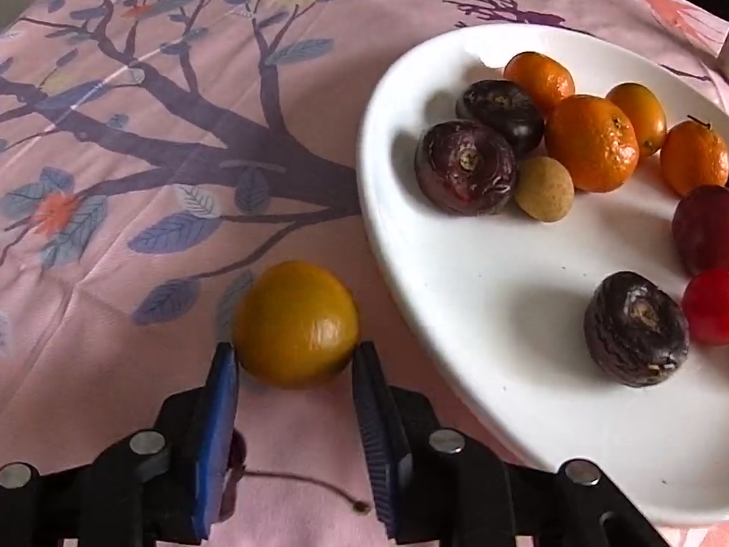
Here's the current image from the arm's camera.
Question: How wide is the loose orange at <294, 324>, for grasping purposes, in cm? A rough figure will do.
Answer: 3 centimetres

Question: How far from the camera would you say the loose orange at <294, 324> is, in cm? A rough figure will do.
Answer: 12 centimetres

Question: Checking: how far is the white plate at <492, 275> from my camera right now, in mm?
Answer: 152 millimetres

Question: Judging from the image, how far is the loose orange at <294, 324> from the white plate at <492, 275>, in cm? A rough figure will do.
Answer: 8 centimetres

